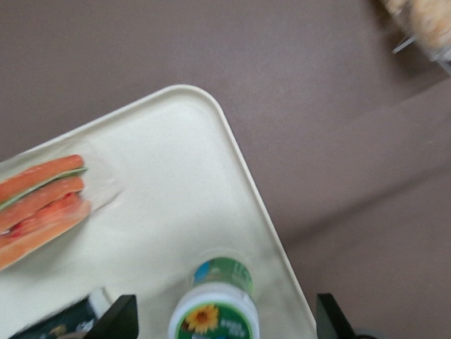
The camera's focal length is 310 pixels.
Q1. Is the green gum to the gripper's left or to its right?
A1. left

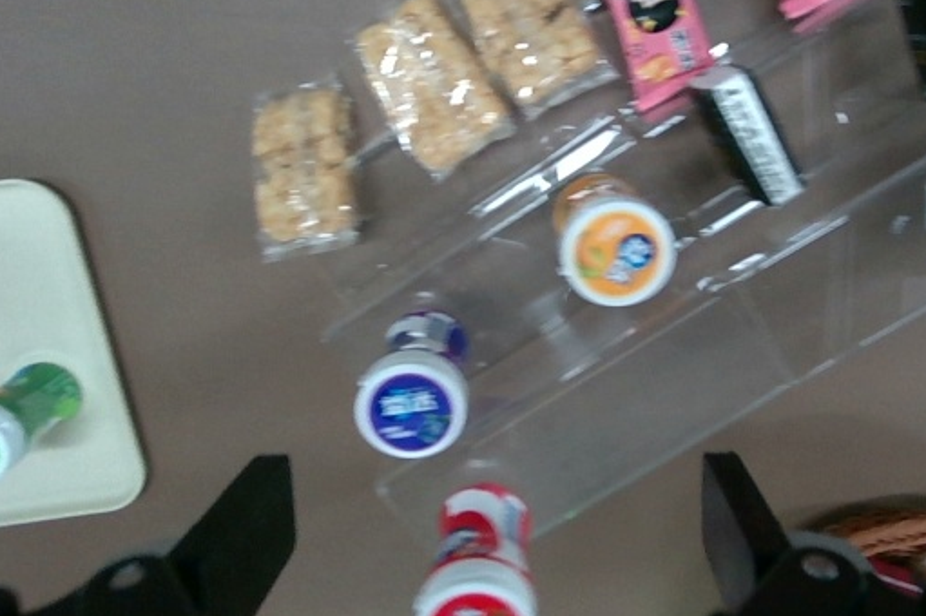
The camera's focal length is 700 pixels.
Q2. Is the red-capped bottle seen at [473, 606] to the gripper's left or to its right?
A2. left

